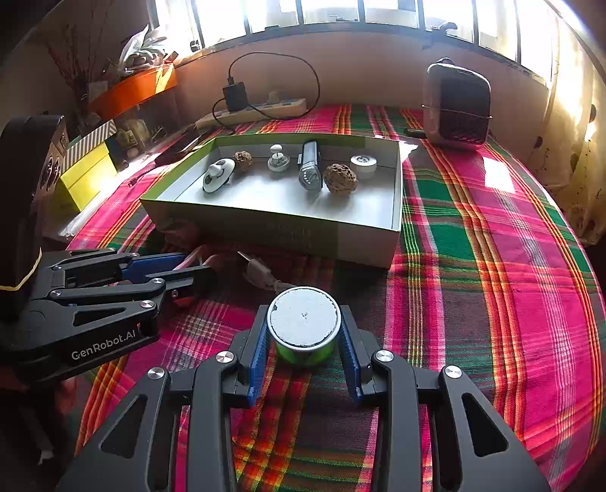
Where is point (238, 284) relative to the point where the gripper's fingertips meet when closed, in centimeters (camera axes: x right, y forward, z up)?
(-4.5, 2.9, 1.5)

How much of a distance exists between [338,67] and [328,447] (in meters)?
0.619

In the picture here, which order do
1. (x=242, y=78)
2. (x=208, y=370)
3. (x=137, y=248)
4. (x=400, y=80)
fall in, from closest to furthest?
(x=208, y=370) → (x=137, y=248) → (x=400, y=80) → (x=242, y=78)

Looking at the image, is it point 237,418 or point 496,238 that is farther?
point 496,238

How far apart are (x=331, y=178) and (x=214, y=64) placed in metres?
0.559

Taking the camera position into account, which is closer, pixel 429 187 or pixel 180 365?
pixel 180 365

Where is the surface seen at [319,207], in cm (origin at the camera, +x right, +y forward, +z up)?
(1.6, 20.1, 4.1)

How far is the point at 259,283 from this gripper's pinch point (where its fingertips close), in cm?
4.0

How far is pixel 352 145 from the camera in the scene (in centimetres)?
23.2

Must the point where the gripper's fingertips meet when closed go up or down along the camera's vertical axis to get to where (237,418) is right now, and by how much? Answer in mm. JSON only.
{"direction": "down", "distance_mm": 52}

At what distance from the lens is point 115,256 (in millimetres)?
127

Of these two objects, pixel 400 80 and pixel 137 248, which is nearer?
pixel 137 248

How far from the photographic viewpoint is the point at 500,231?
15.9 centimetres

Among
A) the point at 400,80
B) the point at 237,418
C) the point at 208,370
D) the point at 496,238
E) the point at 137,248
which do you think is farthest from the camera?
the point at 400,80

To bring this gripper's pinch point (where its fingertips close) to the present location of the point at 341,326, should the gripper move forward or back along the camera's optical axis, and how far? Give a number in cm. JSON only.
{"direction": "back", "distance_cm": 2.9}

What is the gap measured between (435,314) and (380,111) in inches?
17.80

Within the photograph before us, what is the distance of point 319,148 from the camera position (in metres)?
0.247

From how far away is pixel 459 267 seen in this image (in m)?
0.143

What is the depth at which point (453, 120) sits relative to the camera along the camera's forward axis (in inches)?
9.27

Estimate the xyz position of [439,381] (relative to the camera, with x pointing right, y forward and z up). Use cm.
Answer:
(4.9, 6.3, -4.5)

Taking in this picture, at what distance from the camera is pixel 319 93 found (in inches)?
18.32

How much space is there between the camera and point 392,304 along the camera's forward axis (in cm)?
13.5

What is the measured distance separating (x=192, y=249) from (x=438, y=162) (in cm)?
30.0

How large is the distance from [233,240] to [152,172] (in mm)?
285

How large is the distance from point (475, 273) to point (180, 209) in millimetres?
243

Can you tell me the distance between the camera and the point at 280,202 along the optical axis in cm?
21.3

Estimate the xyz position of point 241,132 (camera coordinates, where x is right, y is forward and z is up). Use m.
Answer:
(-0.113, 0.386, 0.229)
